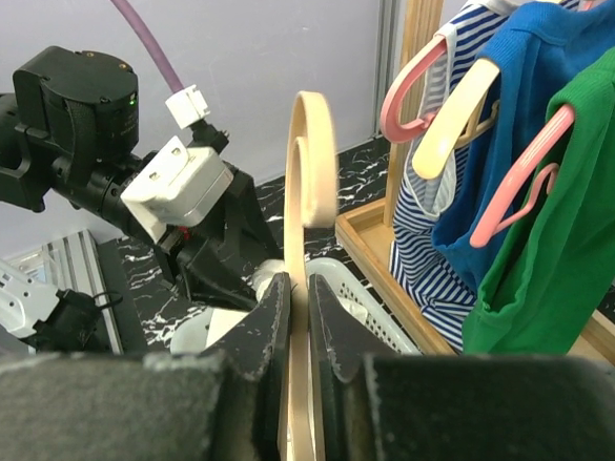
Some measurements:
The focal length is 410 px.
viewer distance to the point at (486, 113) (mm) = 325
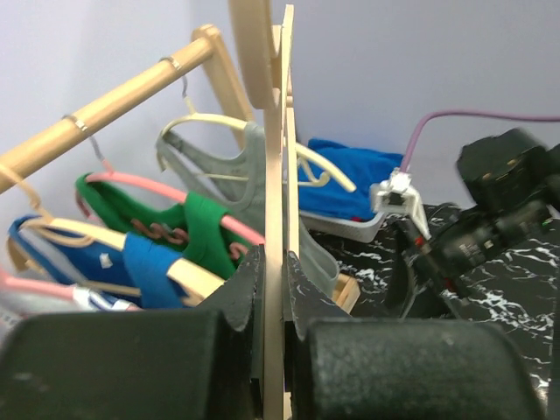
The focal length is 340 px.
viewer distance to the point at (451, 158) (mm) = 845
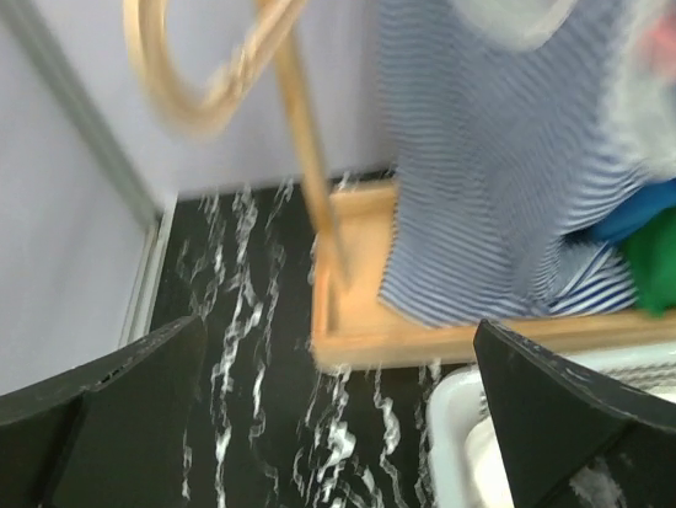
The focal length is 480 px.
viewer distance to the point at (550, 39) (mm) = 272
